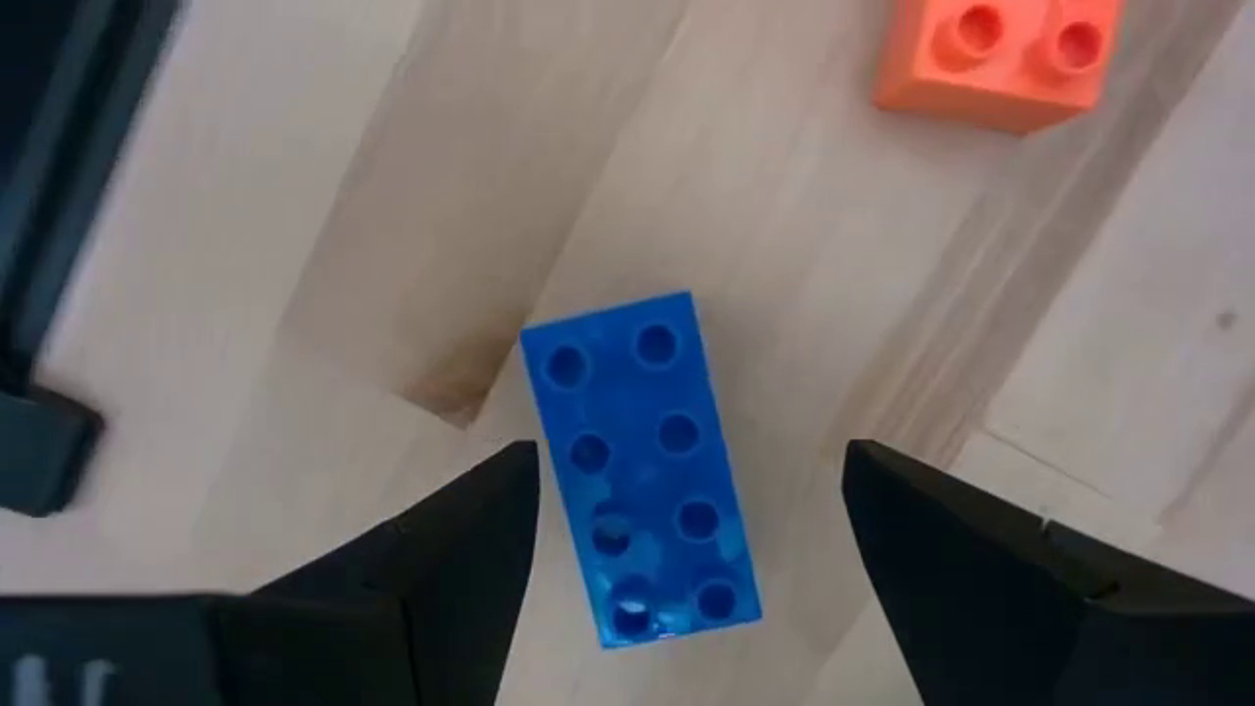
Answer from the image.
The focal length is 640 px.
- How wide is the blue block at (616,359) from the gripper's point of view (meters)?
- The blue block at (616,359): about 0.031 m.
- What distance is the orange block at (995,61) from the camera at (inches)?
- It's about 4.3 in away.
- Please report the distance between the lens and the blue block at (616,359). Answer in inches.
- It's roughly 4.5 in from the lens.
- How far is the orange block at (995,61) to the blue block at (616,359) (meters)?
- Somewhere around 0.084 m.
